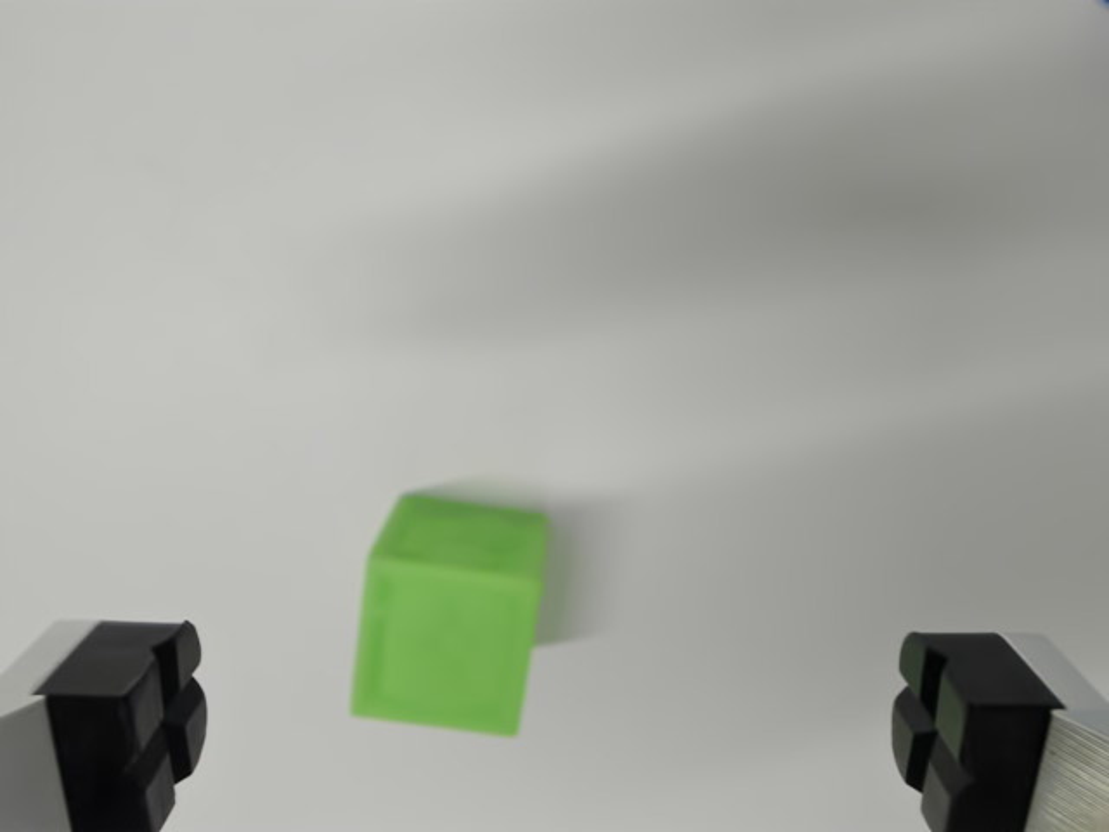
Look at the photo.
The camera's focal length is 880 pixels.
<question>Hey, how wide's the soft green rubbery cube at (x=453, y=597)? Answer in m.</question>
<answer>Roughly 0.048 m.</answer>
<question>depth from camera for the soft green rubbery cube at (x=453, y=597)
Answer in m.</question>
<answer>Approximately 0.245 m.</answer>
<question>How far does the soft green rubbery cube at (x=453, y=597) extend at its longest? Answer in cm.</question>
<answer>around 7.2 cm</answer>
